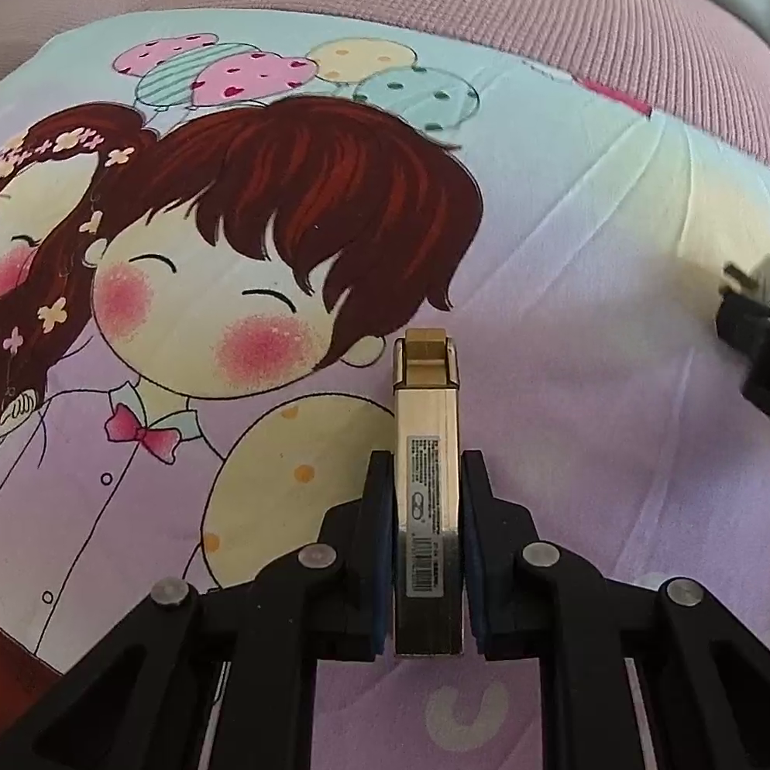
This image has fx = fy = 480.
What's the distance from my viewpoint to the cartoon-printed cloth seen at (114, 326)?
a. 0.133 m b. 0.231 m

a. 0.133 m

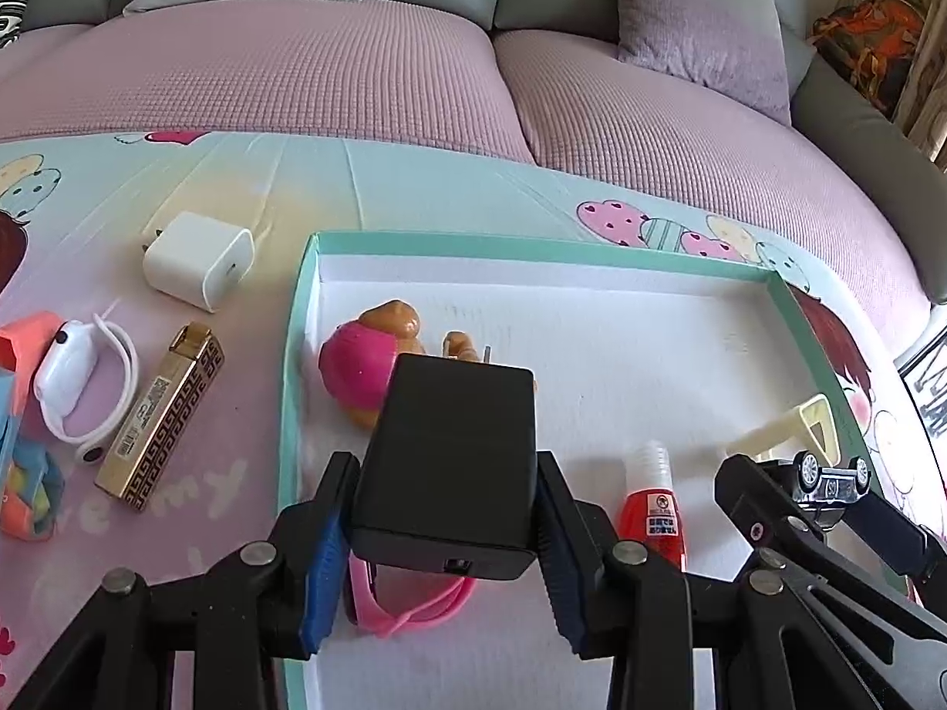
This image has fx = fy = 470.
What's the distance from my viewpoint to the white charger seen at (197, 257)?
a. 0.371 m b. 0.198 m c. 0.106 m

b. 0.198 m

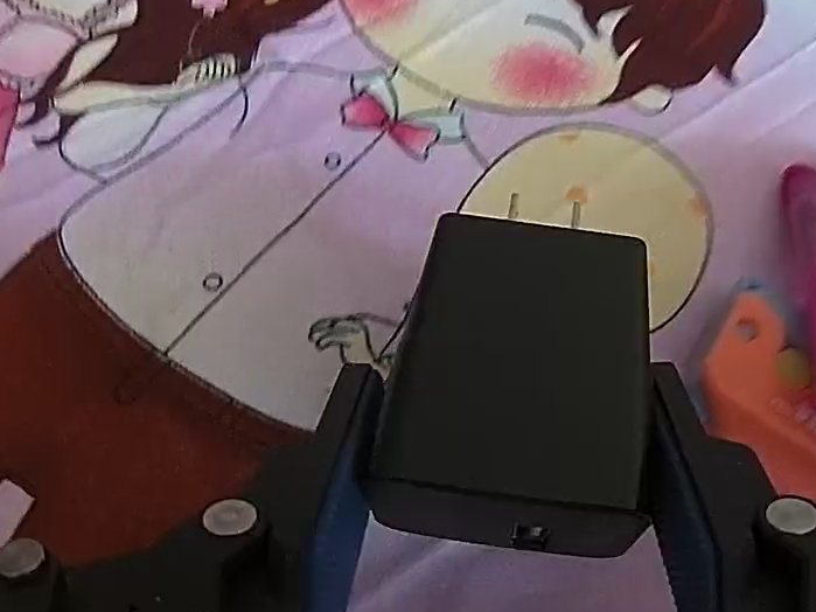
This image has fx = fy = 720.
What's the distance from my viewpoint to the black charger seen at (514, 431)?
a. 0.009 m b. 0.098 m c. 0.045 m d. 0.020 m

b. 0.098 m

